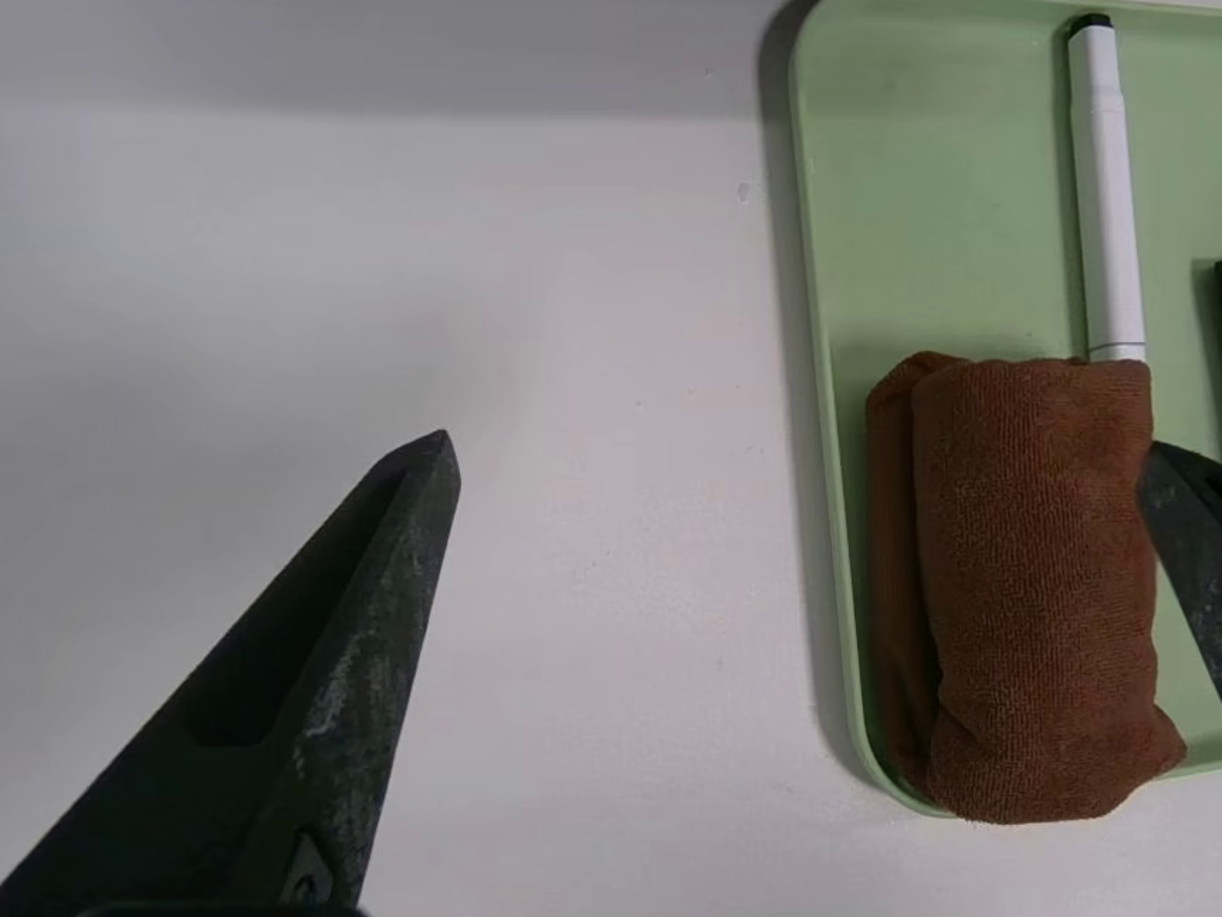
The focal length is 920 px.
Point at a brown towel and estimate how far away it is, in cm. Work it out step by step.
Position in the image: (1031, 733)
Edge pixels: (995, 363), (1039, 820)
Span in the image = √((1039 − 995)² + (820 − 363)²) = 459 px
Physical span ≈ 12.4 cm
Depth = focal length × physical span / span in the image = 920 × 12.4 / 459 = 24.9 cm
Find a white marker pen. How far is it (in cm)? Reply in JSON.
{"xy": [1100, 115], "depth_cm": 31.0}
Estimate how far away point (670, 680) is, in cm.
27.2
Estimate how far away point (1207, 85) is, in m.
0.34
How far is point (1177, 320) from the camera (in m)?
0.33
